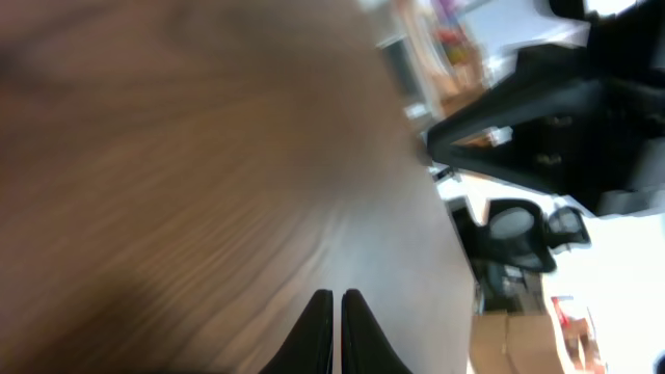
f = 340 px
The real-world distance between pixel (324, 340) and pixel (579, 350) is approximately 439.3 cm.
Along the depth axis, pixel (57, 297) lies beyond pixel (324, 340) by 10.8 cm.
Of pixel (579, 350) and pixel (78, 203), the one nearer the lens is pixel (78, 203).
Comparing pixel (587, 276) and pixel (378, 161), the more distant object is pixel (587, 276).
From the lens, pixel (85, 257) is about 19.2 cm away.
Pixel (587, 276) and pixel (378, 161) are 366.5 cm apart.
